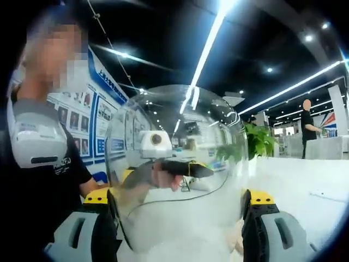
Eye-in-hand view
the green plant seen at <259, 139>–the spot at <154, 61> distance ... 2.71 m
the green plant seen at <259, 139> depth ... 0.45 m
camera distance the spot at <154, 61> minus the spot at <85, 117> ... 0.99 m
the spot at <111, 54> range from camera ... 1.66 m
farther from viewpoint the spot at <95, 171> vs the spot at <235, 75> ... the spot at <235, 75>
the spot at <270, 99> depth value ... 3.27 m
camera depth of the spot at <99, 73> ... 1.56 m
